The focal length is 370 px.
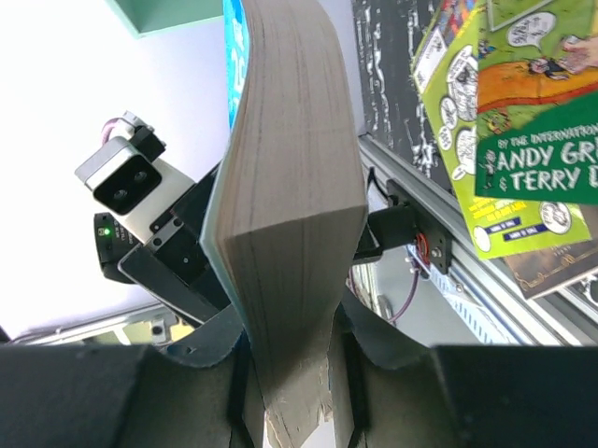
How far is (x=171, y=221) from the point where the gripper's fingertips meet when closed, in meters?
0.151

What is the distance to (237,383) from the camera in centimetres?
7.3

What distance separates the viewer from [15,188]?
28.39 inches

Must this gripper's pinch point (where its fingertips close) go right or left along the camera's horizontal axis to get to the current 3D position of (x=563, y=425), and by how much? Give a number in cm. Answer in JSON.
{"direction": "right", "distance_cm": 2.3}

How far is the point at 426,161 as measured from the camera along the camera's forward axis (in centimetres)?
48.1

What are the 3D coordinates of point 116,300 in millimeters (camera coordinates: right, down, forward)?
(-460, 178, 898)

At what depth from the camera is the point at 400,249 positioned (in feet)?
2.246

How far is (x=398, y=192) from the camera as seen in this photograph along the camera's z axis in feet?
1.927

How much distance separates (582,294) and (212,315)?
0.275 m

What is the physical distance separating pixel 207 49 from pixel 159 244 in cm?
52.7

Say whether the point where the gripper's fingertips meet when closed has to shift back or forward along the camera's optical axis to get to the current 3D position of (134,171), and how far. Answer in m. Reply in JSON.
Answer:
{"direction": "forward", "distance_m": 0.092}

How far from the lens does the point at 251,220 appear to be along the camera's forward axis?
2.44 inches

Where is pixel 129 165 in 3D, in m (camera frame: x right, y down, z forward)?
(-0.112, -0.040, 0.236)

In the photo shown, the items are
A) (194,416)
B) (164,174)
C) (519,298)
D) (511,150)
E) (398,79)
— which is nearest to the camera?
(194,416)

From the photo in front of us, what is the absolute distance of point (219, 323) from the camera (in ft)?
0.296

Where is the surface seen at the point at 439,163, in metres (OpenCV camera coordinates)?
(0.167, -0.079, 0.446)

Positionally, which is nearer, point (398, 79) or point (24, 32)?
point (398, 79)

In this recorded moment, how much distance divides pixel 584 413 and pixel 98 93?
795 millimetres

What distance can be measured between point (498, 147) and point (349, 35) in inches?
21.33

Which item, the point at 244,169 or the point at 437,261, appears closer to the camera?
the point at 244,169

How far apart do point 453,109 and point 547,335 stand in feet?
0.720

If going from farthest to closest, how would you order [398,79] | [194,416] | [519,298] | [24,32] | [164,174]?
1. [24,32]
2. [398,79]
3. [519,298]
4. [164,174]
5. [194,416]

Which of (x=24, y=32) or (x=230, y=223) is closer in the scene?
(x=230, y=223)

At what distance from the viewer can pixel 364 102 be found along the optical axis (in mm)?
662

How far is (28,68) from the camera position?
0.627 m

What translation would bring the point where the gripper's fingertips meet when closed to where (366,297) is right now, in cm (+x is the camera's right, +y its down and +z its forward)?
(20.5, 20.1, 101.4)
